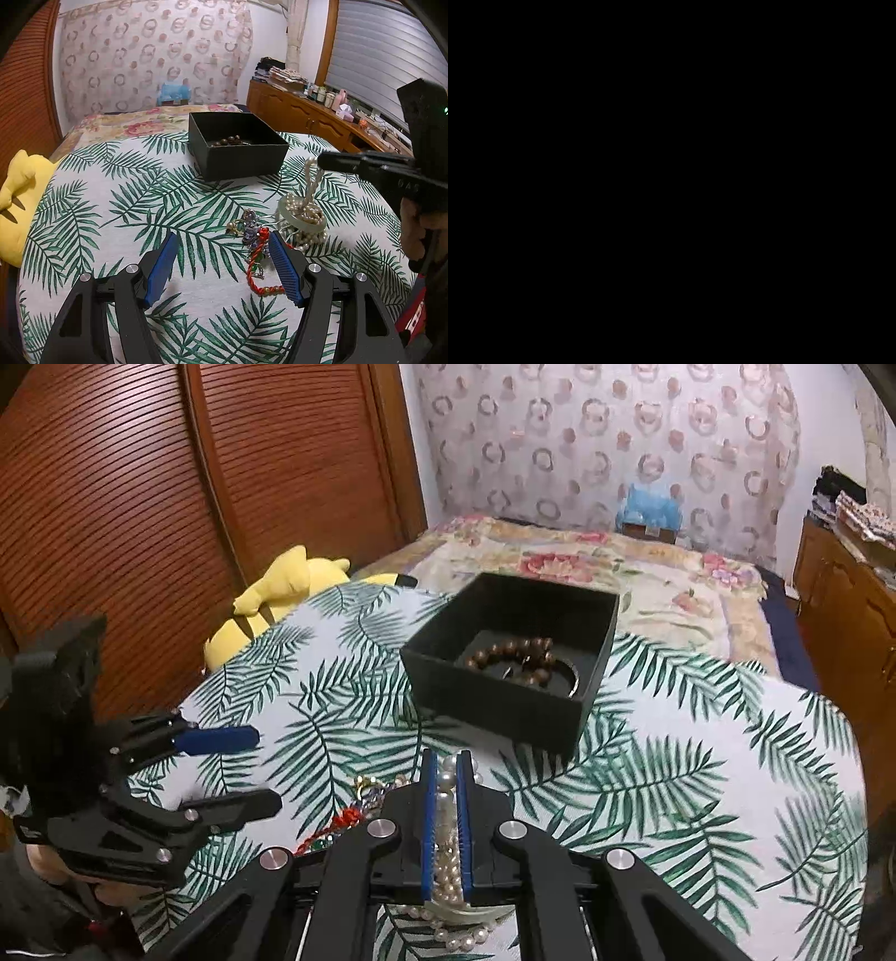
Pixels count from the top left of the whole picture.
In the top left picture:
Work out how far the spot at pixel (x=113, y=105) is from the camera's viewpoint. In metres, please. about 1.568 m
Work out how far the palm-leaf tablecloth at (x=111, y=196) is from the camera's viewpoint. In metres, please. about 0.195 m
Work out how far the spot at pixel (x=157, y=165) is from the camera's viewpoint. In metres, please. about 0.254 m
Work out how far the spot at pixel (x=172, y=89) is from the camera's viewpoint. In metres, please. about 1.733 m
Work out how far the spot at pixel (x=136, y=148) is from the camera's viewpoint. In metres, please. about 0.285 m
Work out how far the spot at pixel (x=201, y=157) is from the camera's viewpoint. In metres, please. about 0.236 m
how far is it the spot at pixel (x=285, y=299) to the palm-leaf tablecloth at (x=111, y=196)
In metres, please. about 0.238 m
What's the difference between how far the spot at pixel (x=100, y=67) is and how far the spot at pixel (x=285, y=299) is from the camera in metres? about 1.075 m
